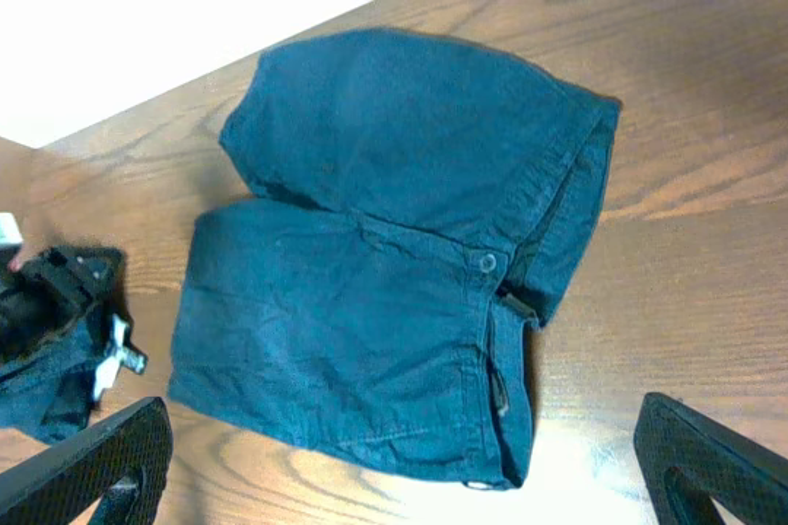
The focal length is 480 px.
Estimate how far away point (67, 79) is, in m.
0.766
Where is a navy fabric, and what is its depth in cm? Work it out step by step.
Position in the image: (419, 152)
Edges: (332, 453), (447, 39)
Size in the image = sqrt((447 - 332)**2 + (453 - 39)**2) = 430 px
Actual size ~ 48.2 cm
Distance from the camera = focal length * actual size / size in the image = 480 * 48.2 / 430 = 53.8 cm
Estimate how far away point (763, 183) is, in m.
0.380
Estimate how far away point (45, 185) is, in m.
0.927
